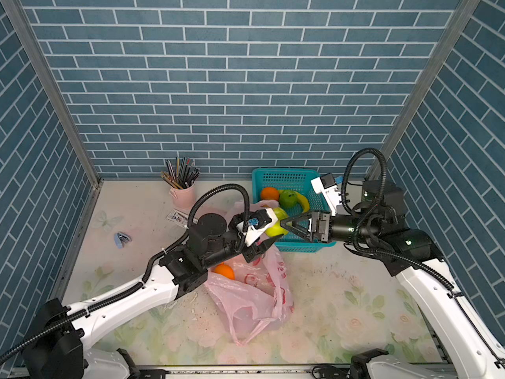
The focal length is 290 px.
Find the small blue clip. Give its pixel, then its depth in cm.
(120, 238), 102.2 cm
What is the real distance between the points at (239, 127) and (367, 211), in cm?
64.2
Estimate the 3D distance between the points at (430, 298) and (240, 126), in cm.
79.9
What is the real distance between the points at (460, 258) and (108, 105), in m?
1.18
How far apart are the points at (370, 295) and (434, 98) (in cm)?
65.1
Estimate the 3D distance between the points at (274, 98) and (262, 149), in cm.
21.2
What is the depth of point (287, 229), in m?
0.62
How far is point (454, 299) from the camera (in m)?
0.44
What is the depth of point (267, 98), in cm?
98.5
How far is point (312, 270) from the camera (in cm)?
96.8
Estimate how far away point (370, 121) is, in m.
1.06
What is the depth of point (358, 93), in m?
0.98
